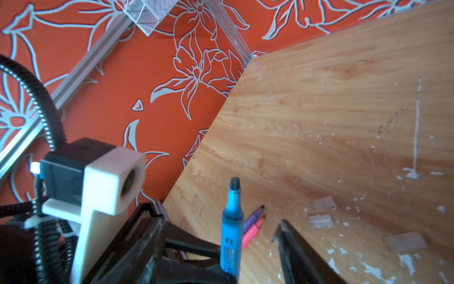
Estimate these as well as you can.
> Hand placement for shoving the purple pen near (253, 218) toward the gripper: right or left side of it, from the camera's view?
right
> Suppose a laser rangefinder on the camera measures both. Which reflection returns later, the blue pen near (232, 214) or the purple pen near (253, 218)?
the purple pen
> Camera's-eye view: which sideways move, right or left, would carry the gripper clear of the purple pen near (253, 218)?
left
